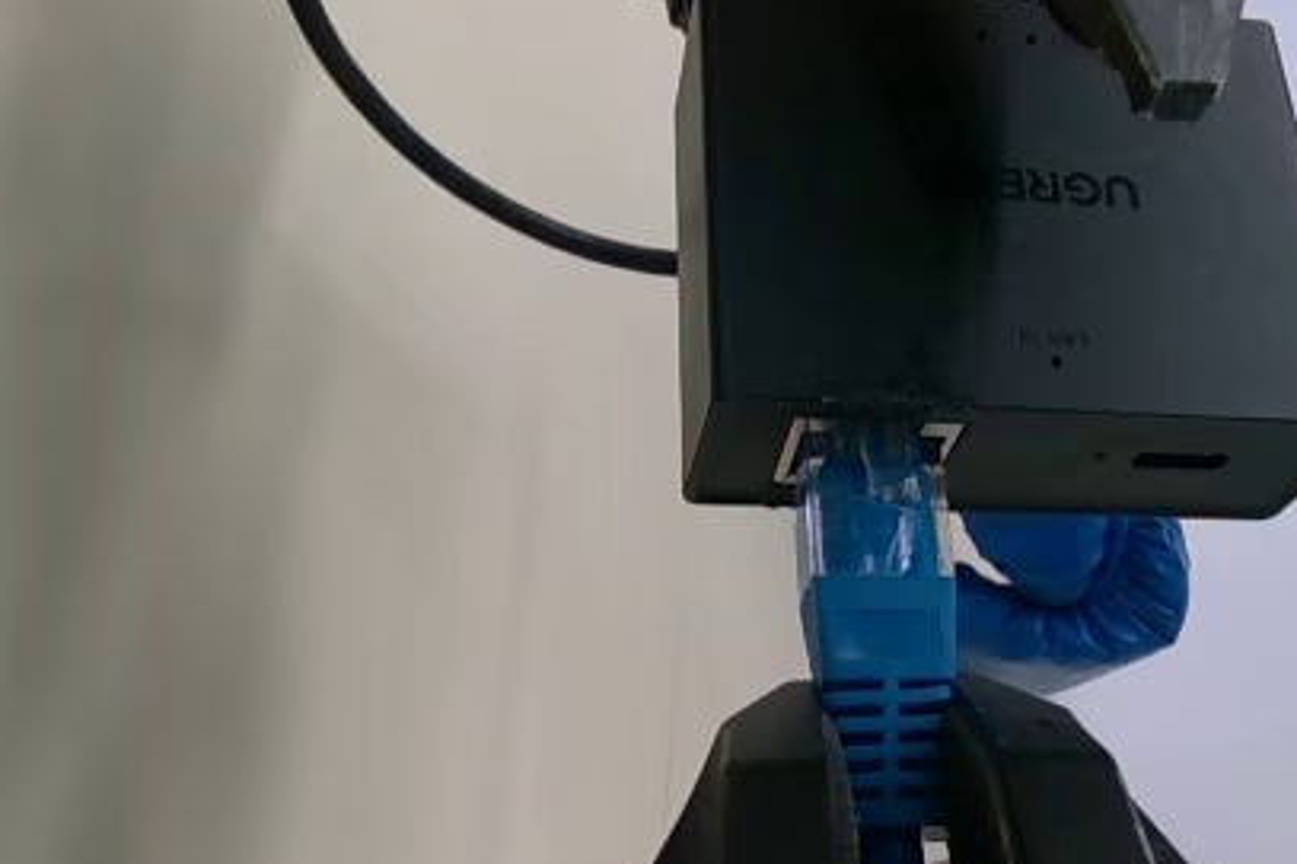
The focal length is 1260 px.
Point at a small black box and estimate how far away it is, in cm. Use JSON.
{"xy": [938, 231], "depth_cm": 10.9}
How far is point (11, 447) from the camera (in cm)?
20.0
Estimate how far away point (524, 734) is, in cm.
31.0
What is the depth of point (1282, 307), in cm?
11.2
